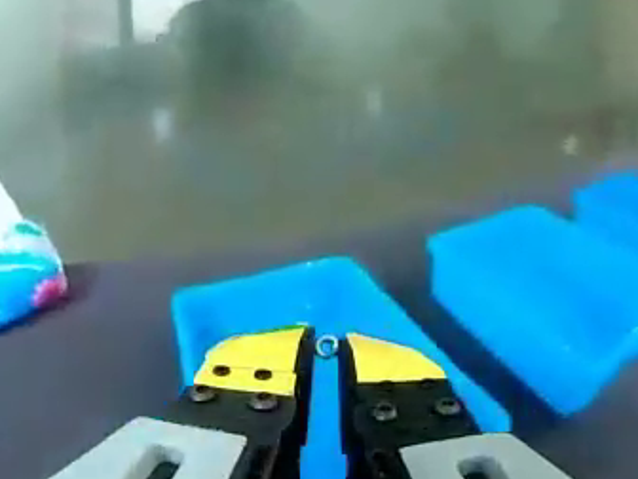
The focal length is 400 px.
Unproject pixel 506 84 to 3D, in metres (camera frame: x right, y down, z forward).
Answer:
(0.223, -0.175, 0.415)

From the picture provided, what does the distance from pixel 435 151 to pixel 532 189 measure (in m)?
0.159

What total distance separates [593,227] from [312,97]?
0.961ft

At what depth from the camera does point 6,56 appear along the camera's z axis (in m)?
0.247

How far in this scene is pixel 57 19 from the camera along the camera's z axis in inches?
9.83

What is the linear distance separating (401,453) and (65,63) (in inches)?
14.13

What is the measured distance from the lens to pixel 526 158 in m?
0.480

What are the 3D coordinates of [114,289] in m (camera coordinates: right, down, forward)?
(-0.180, 0.052, 0.326)

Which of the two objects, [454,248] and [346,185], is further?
[346,185]

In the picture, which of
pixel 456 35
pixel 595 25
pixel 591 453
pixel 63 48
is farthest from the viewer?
pixel 595 25

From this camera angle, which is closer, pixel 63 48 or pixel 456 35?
pixel 63 48

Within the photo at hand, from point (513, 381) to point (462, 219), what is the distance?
22.5cm

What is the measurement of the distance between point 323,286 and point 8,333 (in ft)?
0.872

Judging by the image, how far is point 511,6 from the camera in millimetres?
369

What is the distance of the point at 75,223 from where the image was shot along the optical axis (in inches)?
13.38

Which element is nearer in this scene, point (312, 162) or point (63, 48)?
point (63, 48)

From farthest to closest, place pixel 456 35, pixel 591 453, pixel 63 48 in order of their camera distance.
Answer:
pixel 456 35 → pixel 63 48 → pixel 591 453

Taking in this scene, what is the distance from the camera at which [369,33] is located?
0.340 metres

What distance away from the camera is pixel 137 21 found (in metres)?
0.274

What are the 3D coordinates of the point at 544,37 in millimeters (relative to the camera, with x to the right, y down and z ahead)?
(285, -240, 401)

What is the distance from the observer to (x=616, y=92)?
49.0 cm

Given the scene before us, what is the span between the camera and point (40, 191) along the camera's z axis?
0.315 metres

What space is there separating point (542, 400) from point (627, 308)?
0.089 meters
